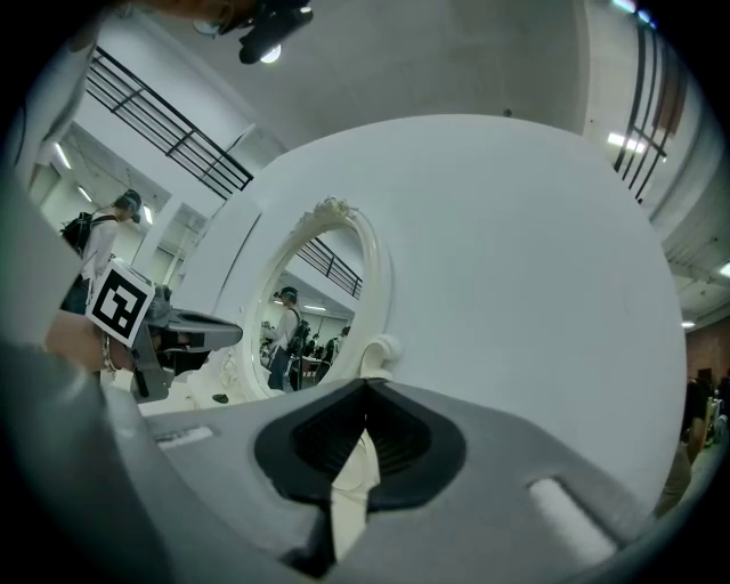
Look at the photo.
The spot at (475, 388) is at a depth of 24.2 cm.
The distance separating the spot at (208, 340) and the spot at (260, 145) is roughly 526.4 cm.
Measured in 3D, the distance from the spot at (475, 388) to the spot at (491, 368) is 4.3 cm.
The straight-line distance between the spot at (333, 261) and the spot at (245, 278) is 59.0 cm.
